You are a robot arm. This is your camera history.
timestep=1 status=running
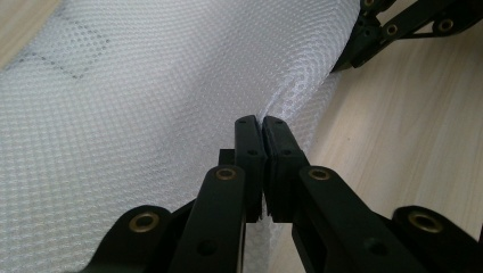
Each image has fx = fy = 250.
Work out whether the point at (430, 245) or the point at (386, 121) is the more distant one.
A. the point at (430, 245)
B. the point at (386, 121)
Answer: B
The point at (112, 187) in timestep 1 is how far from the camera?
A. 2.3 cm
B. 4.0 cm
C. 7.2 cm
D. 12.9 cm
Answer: D
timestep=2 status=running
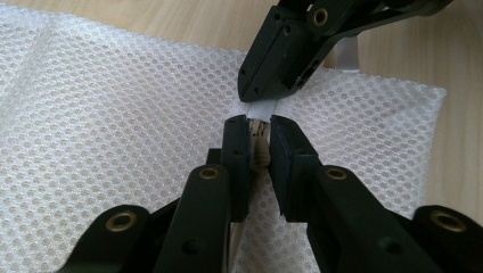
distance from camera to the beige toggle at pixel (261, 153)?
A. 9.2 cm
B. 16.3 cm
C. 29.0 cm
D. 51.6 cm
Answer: A
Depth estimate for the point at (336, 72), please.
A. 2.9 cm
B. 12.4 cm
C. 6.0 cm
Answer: B
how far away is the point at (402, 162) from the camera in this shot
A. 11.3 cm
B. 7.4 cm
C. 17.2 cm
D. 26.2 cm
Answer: A
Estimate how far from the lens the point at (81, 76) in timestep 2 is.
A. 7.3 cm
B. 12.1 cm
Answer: B
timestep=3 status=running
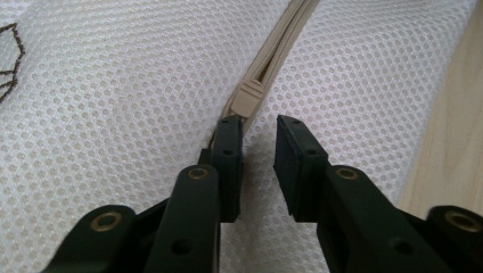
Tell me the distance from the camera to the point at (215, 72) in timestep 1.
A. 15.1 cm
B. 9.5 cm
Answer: A
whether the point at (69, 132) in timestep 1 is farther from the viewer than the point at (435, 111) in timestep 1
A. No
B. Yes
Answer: A
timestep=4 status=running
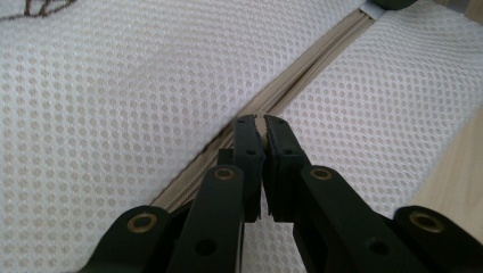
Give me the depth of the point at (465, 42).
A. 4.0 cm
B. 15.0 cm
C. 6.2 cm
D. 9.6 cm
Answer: B
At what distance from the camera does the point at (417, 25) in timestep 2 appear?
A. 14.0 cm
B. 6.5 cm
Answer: A
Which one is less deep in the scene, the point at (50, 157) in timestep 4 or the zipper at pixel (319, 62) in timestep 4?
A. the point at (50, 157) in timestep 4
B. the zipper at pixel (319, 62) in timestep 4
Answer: A
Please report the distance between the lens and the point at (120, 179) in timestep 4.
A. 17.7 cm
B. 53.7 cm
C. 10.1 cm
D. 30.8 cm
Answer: C
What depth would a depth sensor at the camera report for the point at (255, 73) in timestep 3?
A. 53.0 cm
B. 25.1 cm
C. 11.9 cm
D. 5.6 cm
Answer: C
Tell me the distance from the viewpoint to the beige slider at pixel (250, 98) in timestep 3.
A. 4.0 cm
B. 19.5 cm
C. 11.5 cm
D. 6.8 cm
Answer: C
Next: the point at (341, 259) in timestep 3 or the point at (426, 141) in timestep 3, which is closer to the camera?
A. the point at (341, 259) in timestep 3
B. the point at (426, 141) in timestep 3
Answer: A
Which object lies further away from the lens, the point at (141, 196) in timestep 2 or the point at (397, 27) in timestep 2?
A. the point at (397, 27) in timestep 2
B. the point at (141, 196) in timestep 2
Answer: A
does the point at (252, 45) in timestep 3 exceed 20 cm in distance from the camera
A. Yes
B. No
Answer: B
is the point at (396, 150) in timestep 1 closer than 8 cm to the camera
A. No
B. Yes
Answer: A
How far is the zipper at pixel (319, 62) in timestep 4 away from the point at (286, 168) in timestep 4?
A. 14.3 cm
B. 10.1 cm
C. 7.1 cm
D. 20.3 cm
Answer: C
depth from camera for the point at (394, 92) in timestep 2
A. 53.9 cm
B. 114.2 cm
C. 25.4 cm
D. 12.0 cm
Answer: D
